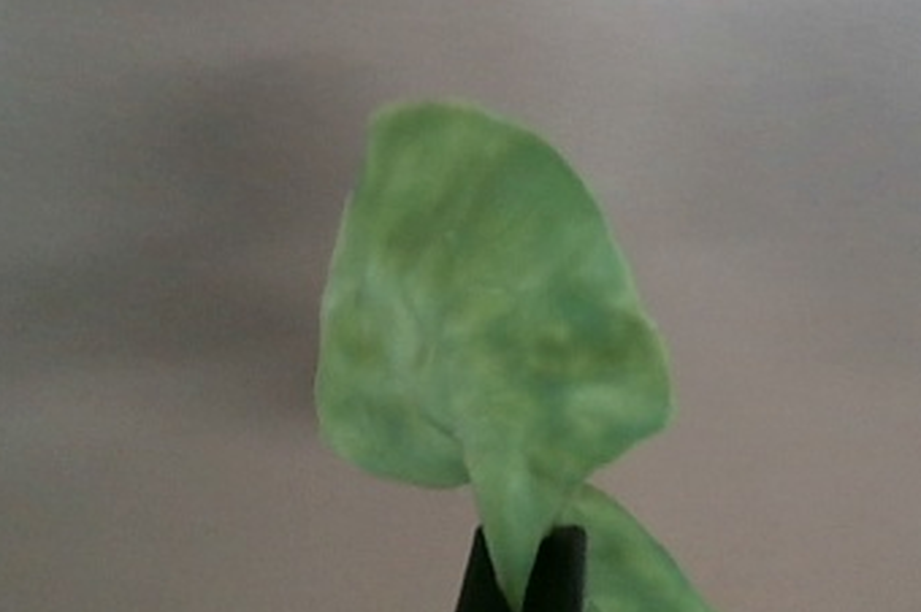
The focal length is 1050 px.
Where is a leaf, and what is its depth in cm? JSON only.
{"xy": [494, 353], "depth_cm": 15.0}
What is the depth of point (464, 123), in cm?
16.5
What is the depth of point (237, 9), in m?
0.293
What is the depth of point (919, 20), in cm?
31.4
